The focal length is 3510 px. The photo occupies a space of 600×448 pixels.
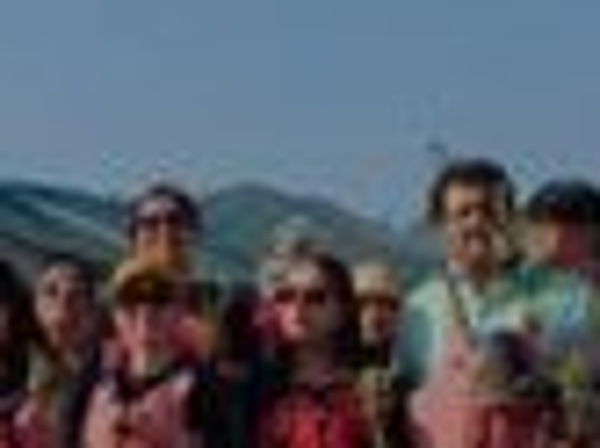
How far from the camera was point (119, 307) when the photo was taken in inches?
308

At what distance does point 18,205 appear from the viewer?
18.9 meters

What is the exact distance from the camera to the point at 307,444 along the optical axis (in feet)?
25.4

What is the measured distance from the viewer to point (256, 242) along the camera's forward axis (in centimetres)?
2054

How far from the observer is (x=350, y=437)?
25.4 ft

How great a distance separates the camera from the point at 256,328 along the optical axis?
808cm
